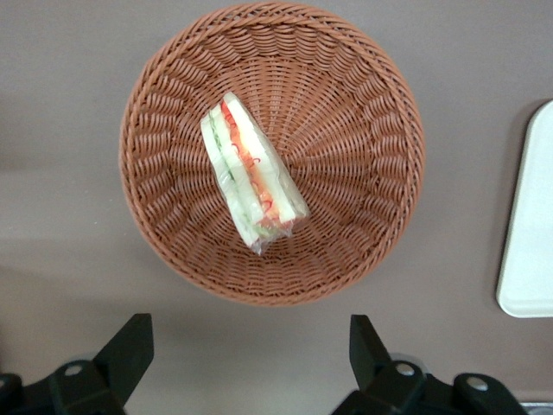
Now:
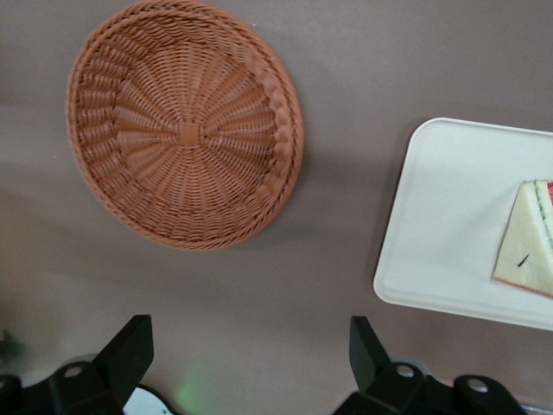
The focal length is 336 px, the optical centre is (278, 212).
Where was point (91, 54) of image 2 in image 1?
[148, 89]
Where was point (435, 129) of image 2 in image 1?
out of view
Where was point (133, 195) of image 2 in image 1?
[206, 251]
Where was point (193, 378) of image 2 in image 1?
out of view
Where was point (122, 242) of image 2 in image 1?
[190, 309]
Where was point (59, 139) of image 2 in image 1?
[100, 201]
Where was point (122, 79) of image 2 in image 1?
[177, 115]
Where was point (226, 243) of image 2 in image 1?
[338, 288]
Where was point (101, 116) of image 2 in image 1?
[158, 163]
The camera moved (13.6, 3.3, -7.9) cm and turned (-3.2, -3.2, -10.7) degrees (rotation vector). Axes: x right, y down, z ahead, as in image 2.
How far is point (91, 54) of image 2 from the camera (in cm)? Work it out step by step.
Match in image 1: (148, 89)
Lens distortion: small
Corrected for the turn = (148, 89) rotated by (3.2, 3.2, 10.7) degrees = (193, 49)
Disparity in x = 193 - 91 = 102 px
Pixels from centre = 193 - 278 = -85 px
Depth = (focal length * move right - pixels from centre * move ahead) / disparity = (336 * 13.6 - (-85) * (-7.9)) / 102 = (4569.6 - 671.5) / 102 = 3898.1 / 102 = 38.2 cm
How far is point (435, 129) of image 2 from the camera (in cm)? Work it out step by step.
Match in image 1: out of view, so can't triangulate
Depth by eye ≈ 40.8 cm
